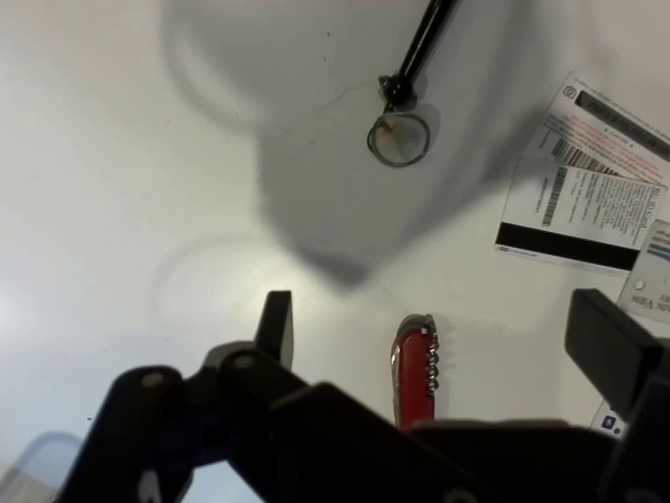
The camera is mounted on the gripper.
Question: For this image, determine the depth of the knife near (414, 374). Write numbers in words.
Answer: Eleven inches

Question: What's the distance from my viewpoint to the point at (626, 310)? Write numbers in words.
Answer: Eleven inches

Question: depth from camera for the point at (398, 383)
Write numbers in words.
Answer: Eleven inches

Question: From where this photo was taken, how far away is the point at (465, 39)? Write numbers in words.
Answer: Ten inches

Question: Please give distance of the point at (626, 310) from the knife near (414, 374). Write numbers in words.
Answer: Five inches

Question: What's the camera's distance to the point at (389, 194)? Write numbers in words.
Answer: Eleven inches

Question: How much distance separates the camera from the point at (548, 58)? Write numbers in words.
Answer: Ten inches

